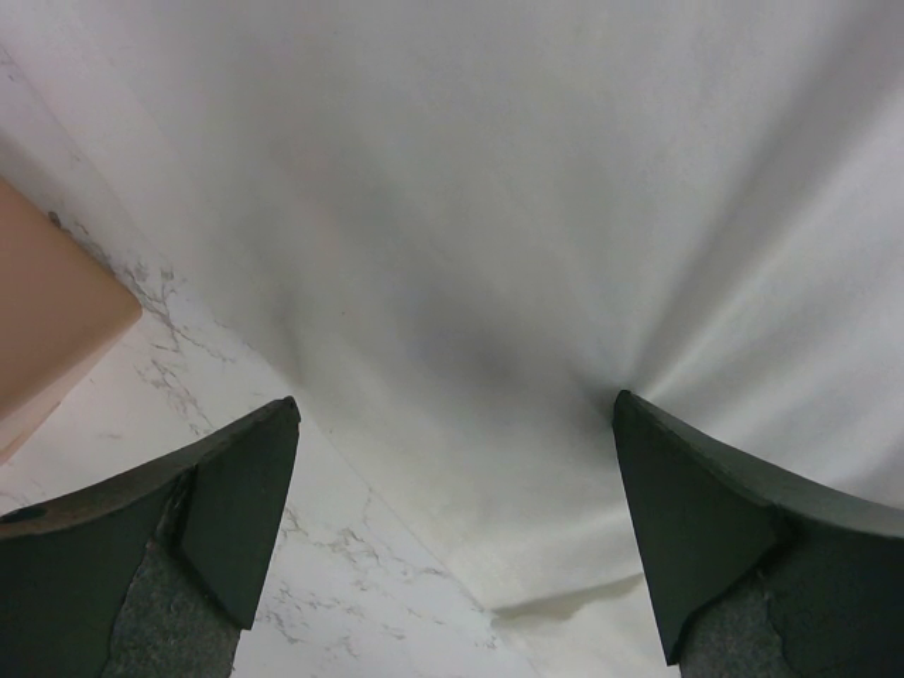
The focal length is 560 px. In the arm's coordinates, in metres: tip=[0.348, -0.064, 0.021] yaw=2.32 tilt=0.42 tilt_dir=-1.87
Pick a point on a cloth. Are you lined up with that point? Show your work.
Cloth: at (482, 218)
Where the gripper would land: (462, 388)
Offset right in the picture ≈ 0.006 m
Offset up in the picture ≈ 0.050 m
Picture right, in the arm's axes = (cos(yaw), sin(yaw)) = (cos(2.32), sin(2.32)) = (-0.681, 0.732)
Picture up, in the arm's axes = (-sin(yaw), cos(yaw)) = (-0.732, -0.681)
Move = offset right * picture right + offset up * picture up = 0.006 * (-0.681, 0.732) + 0.050 * (-0.732, -0.681) = (-0.041, -0.030) m
New position = tip + move = (0.348, -0.064) + (-0.041, -0.030) = (0.307, -0.094) m
Length of the move = sqrt((-0.041)^2 + (-0.030)^2) = 0.051 m
Lined up (within 0.02 m)? 0.051 >= 0.02, so no
